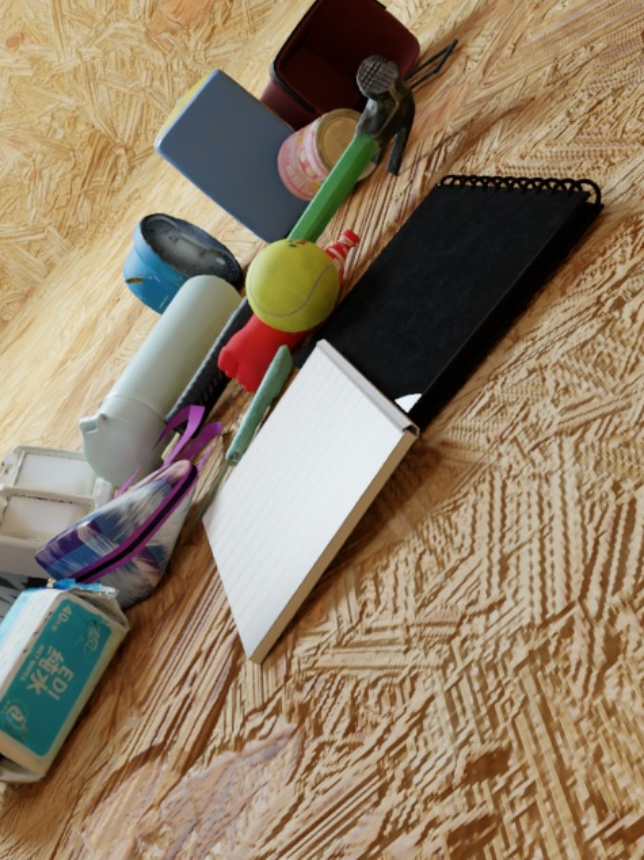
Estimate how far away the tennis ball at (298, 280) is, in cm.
87.4
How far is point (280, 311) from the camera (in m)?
0.907
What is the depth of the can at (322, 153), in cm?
112.2
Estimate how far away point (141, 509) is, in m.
0.863
